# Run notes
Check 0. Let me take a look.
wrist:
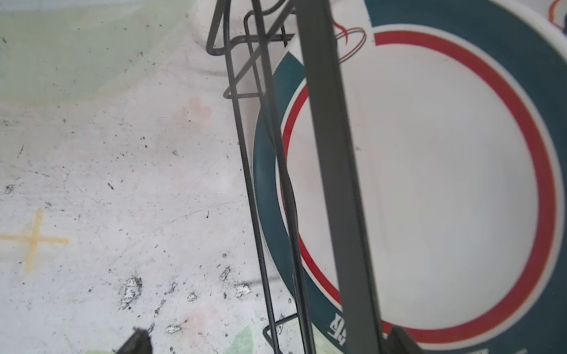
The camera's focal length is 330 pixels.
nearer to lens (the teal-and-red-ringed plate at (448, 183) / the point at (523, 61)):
The point at (523, 61)
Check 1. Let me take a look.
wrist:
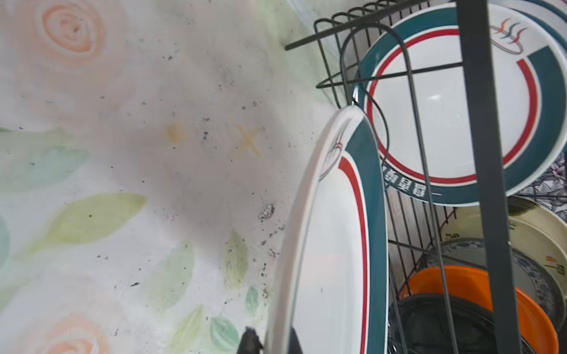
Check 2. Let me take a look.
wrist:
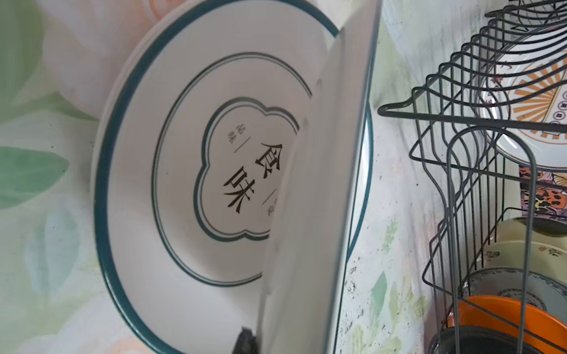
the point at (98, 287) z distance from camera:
6.0 inches
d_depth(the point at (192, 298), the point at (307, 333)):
3.2 inches
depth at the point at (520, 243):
18.3 inches
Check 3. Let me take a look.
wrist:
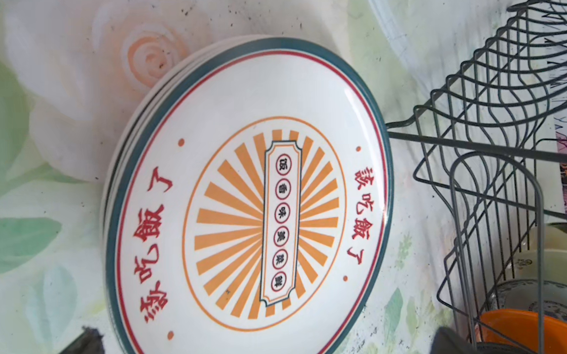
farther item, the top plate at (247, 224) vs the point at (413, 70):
The point at (413, 70)
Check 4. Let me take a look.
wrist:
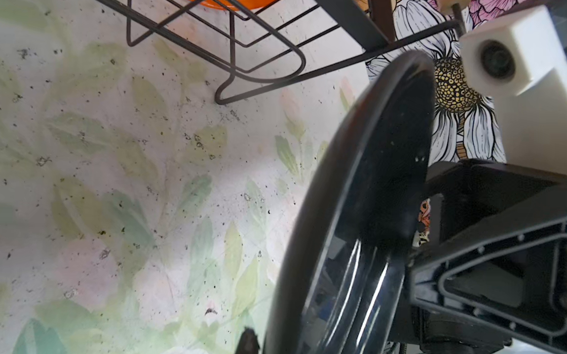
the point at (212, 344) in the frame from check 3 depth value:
6.7 inches
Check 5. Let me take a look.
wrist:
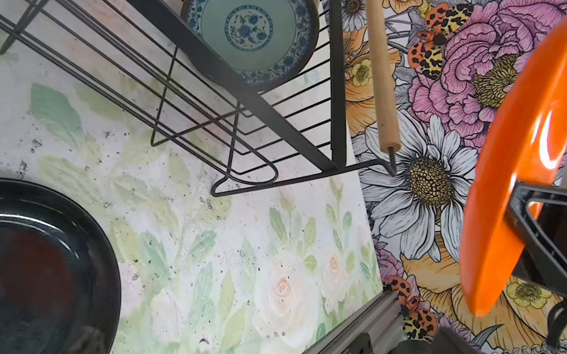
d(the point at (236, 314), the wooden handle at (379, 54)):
11.7 inches
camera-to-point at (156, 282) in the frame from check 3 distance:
5.6 inches
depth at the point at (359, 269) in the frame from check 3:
9.1 inches
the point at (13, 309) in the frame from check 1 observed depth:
6.7 inches
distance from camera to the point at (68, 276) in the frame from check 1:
7.3 inches
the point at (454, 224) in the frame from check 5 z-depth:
28.4 inches
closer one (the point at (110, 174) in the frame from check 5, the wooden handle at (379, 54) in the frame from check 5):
The point at (110, 174) in the frame from check 5
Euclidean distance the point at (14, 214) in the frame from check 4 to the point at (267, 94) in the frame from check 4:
10.0 inches
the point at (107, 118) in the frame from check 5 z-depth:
11.3 inches
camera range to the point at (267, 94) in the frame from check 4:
14.3 inches
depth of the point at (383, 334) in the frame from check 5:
25.7 inches
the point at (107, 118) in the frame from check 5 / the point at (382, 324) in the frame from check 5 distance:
23.5 inches
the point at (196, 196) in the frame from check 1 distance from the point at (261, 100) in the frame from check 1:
3.7 inches
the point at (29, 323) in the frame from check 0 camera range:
7.0 inches
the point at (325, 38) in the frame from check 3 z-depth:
8.9 inches
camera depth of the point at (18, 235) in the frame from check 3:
5.4 inches
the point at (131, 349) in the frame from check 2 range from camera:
6.6 inches
